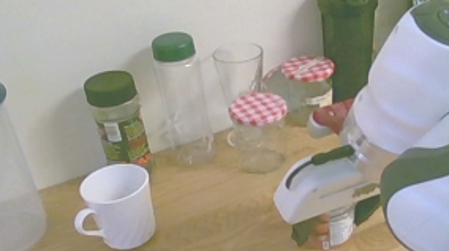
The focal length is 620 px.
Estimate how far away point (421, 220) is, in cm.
46.2
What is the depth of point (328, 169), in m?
0.607
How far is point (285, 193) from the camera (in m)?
0.626
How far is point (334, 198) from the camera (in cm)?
64.6
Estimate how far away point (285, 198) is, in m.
0.628
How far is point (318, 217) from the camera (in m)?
0.691
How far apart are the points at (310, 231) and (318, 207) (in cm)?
7.9
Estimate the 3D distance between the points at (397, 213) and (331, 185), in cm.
14.6
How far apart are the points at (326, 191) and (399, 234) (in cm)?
15.6
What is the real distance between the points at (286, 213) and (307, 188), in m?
0.047
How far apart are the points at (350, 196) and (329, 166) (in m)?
0.069
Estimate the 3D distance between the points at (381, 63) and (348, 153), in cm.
10.5
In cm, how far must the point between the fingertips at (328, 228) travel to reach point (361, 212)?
4.6
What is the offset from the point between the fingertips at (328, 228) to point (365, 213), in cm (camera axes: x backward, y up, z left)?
0.6, 1.8, -4.7
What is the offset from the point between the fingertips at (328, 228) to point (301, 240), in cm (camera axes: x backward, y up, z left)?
3.7, -1.3, 3.3
